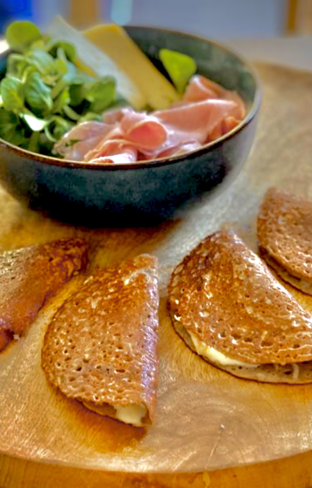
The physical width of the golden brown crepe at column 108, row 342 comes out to 57 millimetres.
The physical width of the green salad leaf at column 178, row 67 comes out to 19 millimetres.
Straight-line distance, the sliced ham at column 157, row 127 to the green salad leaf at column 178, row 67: 100 millimetres.
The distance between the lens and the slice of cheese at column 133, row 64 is 654 millimetres.
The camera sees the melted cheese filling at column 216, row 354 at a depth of 490 millimetres.
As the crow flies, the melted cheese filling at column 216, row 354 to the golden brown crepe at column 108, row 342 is 56 millimetres.
